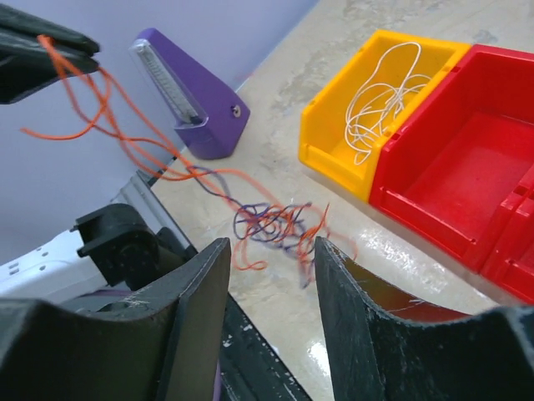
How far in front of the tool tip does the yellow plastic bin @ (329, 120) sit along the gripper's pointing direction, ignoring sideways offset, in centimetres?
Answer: Roughly 26.4 cm
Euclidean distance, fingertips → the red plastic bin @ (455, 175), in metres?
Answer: Roughly 0.278 m
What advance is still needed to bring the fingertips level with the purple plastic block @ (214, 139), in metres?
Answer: Roughly 0.333 m
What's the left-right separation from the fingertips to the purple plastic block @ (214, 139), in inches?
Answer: 3.7 in left
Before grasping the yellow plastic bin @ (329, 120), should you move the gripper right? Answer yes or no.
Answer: Yes
